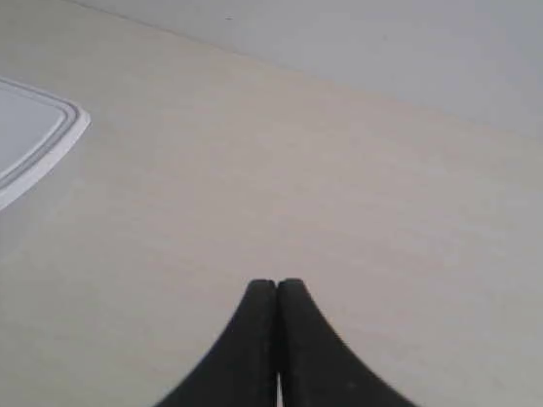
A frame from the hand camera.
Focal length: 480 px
> I want to know how far the spot at pixel (190,327) is from the camera.
I'd estimate 32 centimeters.
> I want to know how far the spot at pixel (489,329) is from the camera.
I'd estimate 39 centimeters.
> I want to know how far the spot at pixel (45,68) is from the camera.
I'd estimate 51 centimeters.
> I want to know how far the spot at pixel (69,272) is from the camera.
I'd estimate 32 centimeters.
> I want to know how far the spot at pixel (318,404) is from the camera.
I'd estimate 7 centimeters.
> I want to know how far the spot at pixel (112,344) is from the camera.
I'd estimate 29 centimeters.
> In this photo, does the spot at pixel (444,175) lie less than 100 centimeters from the point the shot was taken from? (yes/no)
yes
